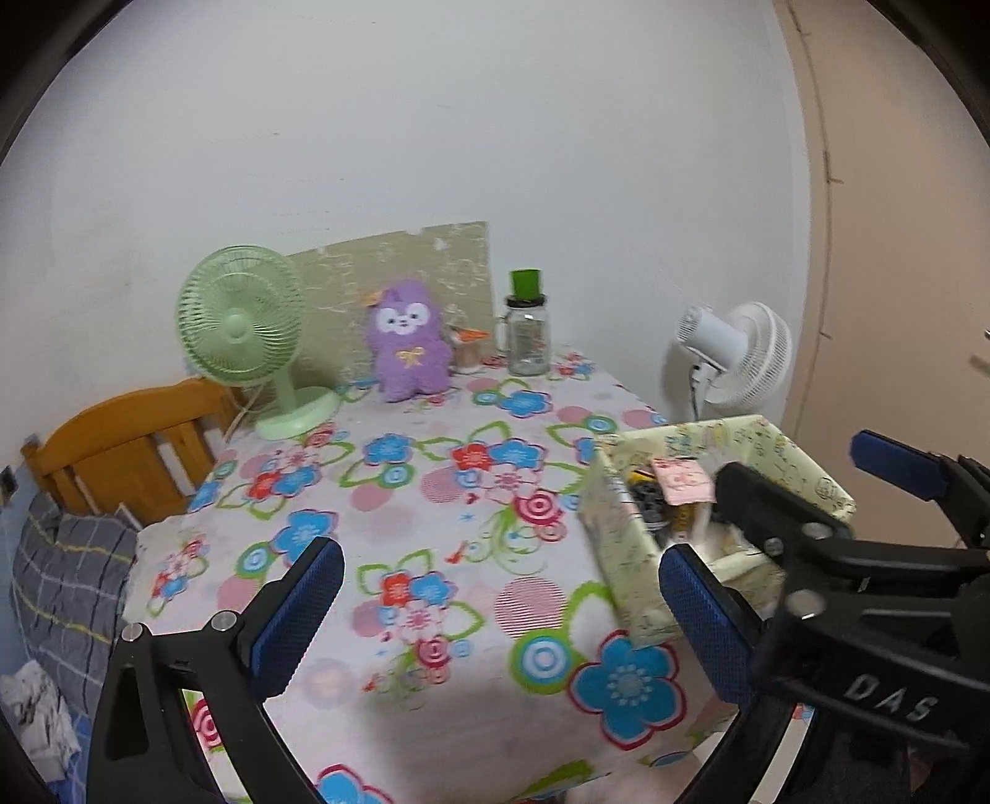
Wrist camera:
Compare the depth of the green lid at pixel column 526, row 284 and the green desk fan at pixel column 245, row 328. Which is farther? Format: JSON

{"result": "green lid"}

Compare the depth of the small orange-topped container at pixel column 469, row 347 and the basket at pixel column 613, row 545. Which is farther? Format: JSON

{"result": "small orange-topped container"}

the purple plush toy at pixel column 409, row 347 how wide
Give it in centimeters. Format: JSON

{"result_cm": 13}

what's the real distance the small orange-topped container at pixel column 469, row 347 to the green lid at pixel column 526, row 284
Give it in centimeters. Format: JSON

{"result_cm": 16}

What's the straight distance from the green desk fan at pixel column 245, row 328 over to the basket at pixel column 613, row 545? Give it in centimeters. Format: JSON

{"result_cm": 51}

